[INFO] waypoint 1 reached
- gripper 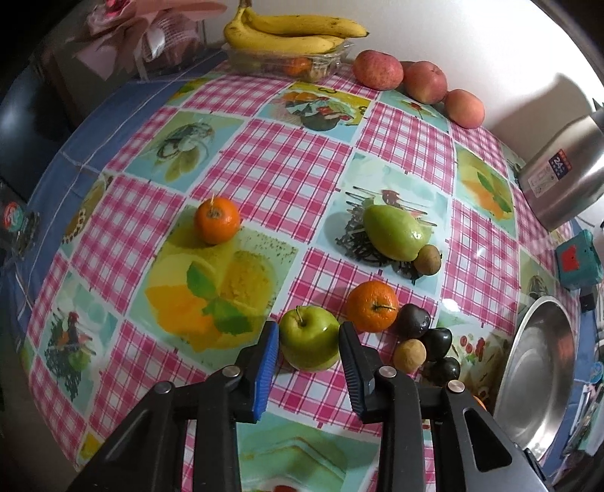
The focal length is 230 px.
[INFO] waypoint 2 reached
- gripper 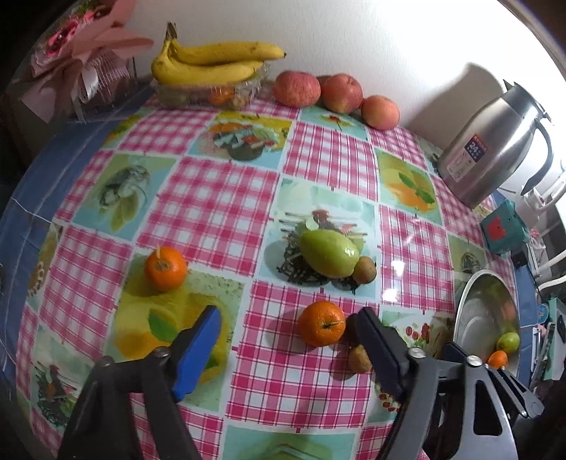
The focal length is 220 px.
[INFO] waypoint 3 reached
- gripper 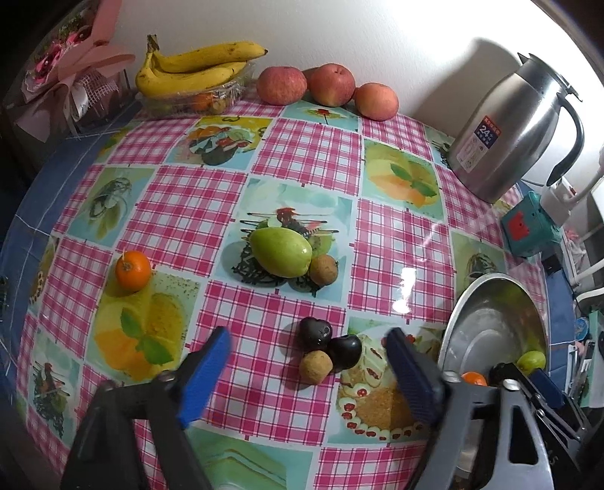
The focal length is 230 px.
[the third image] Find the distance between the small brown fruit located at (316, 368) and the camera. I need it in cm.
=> 15.7 centimetres
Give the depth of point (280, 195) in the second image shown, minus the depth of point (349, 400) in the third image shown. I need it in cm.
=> 5.8 centimetres
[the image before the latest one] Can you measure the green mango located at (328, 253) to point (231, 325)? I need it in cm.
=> 9.9 centimetres
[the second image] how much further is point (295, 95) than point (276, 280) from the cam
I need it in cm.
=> 9.0 centimetres
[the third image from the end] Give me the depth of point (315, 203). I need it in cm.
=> 19.9 centimetres
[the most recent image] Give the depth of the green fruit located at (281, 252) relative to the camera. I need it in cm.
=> 17.5 centimetres
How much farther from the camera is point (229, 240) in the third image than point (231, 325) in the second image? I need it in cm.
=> 4.2 centimetres
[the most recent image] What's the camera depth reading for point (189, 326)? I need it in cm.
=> 17.5 centimetres
